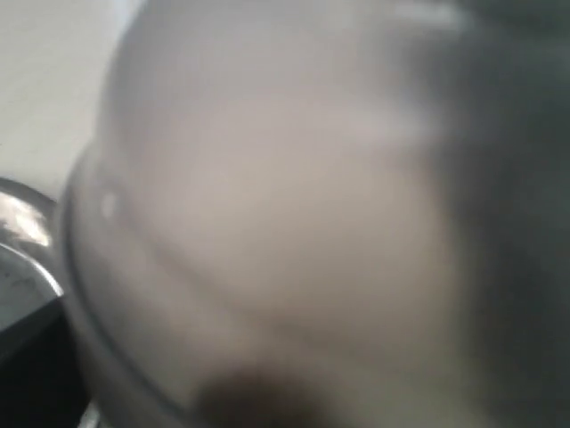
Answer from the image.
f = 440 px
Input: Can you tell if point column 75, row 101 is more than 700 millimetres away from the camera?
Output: no
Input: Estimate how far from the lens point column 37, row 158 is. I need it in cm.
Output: around 31.0 centimetres
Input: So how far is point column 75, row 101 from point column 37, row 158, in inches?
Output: around 3.5 inches
